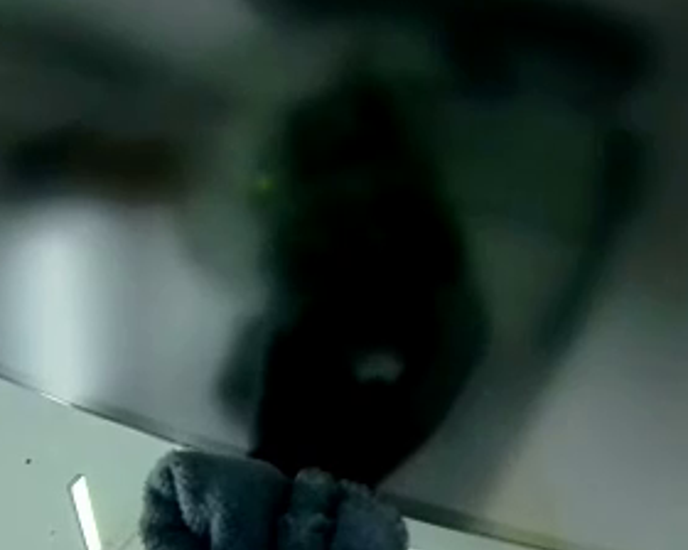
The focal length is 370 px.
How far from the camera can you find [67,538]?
264.7 cm

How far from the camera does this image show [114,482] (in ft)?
11.400

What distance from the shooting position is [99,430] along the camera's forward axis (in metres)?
3.186

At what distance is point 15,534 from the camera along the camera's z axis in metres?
1.945

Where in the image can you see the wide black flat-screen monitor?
[426,153]
